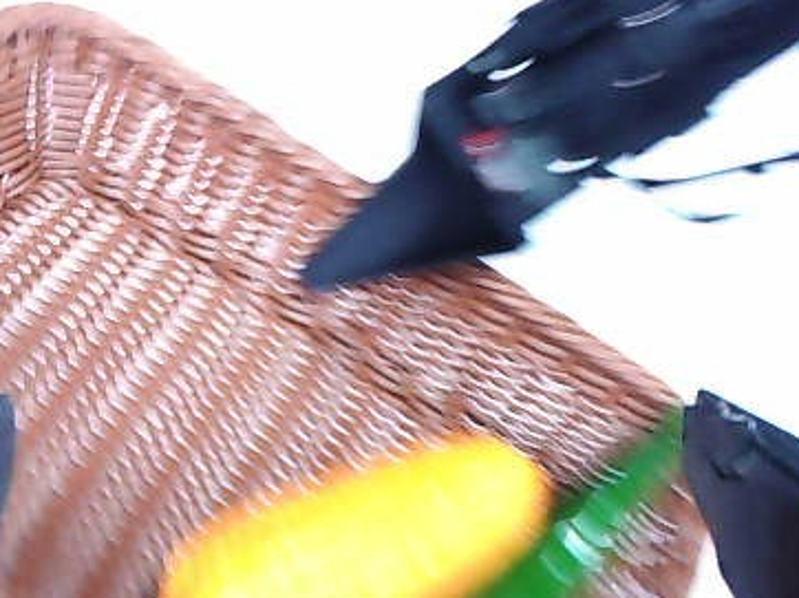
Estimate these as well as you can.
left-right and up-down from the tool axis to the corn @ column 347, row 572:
left 0.001 metres / down 0.127 metres
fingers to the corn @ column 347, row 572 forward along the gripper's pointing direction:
0.125 metres
